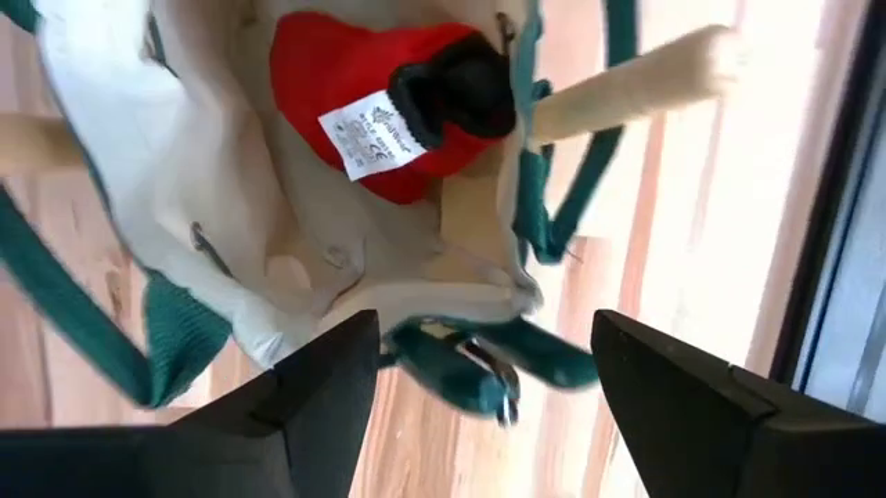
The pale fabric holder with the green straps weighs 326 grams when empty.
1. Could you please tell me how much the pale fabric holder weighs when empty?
326 grams
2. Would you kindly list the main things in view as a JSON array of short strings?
["open fabric bag or holder", "red and black fabric item", "wooden rods", "green straps", "wood-patterned surface", "black gripper fingers"]
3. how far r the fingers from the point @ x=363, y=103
around 7.8 cm
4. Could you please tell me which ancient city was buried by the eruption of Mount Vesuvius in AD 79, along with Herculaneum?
Pompeii
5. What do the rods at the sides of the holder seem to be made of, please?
Wood
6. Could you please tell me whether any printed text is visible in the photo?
Yes, there is.
